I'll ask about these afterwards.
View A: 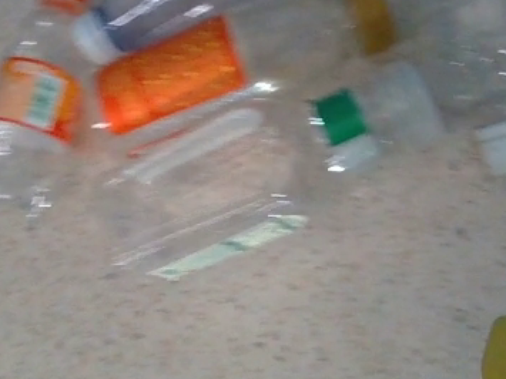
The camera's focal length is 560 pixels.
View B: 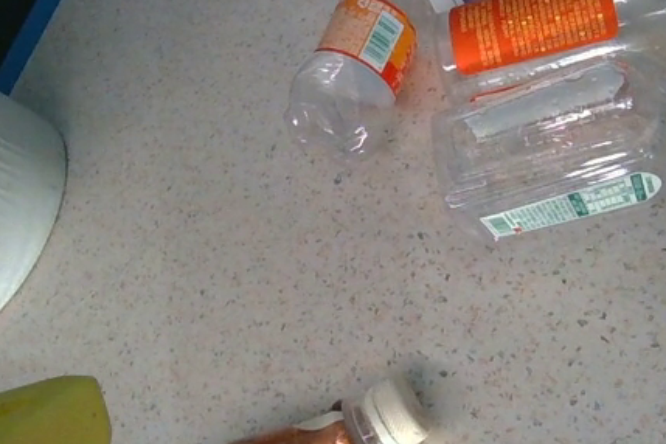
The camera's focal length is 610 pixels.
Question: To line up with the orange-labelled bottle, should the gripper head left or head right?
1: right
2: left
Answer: 1

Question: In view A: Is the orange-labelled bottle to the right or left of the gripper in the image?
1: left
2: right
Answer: 1

